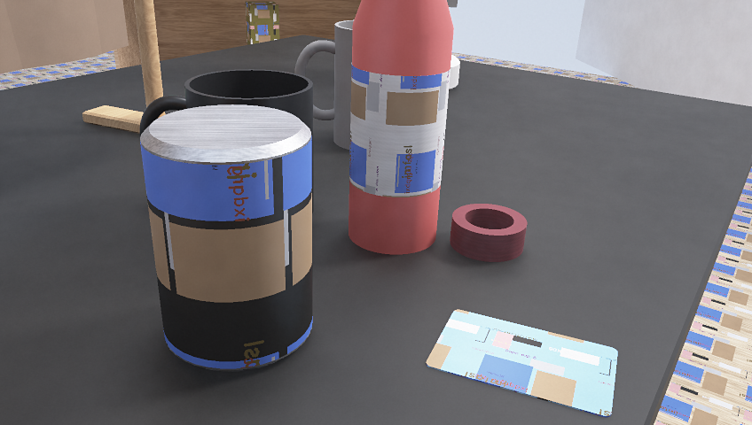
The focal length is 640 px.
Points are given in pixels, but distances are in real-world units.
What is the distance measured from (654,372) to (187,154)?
240 mm

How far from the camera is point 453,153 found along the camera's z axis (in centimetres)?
58.9

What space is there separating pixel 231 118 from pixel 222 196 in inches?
1.99

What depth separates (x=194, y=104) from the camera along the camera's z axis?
1.311 feet

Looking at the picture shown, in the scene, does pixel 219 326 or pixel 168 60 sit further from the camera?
pixel 168 60

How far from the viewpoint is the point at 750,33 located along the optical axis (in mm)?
3261

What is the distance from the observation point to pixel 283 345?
0.300m

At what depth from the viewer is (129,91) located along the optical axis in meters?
0.746

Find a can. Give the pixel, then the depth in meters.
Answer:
(231,233), 0.264 meters

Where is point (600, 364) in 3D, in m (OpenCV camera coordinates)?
(0.110, 0.075, 0.312)

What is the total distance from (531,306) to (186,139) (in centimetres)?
20.9

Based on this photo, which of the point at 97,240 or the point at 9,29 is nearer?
the point at 97,240

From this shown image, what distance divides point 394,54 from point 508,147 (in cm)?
28.3

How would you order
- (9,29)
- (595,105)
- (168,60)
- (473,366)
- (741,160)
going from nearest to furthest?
(473,366), (9,29), (741,160), (595,105), (168,60)

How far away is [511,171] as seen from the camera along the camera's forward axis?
1.814 ft

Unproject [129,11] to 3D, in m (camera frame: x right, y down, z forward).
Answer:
(-0.573, -0.470, 1.483)

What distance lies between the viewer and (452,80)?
0.799m

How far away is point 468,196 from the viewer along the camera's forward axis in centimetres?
50.0
